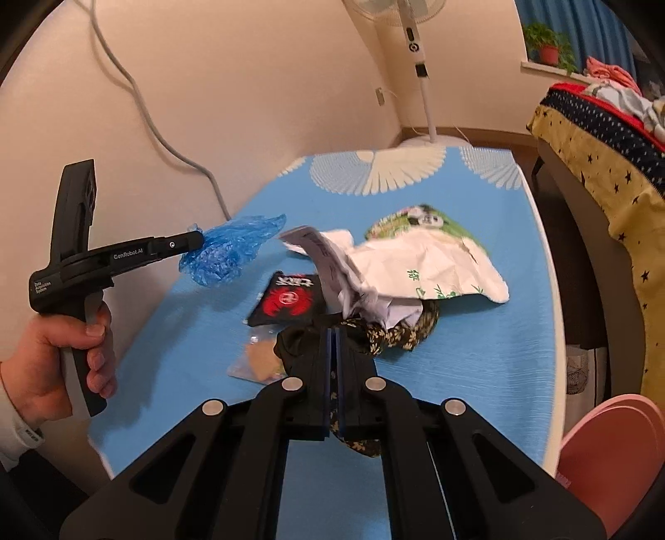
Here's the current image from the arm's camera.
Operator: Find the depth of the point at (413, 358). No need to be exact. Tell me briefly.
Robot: It's roughly 183 millimeters from the lens.
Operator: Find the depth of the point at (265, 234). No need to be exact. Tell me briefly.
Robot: It's roughly 258 millimeters from the lens.
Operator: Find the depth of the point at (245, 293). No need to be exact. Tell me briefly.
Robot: It's roughly 286 millimeters from the lens.
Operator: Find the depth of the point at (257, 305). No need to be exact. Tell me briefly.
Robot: It's roughly 242 millimeters from the lens.
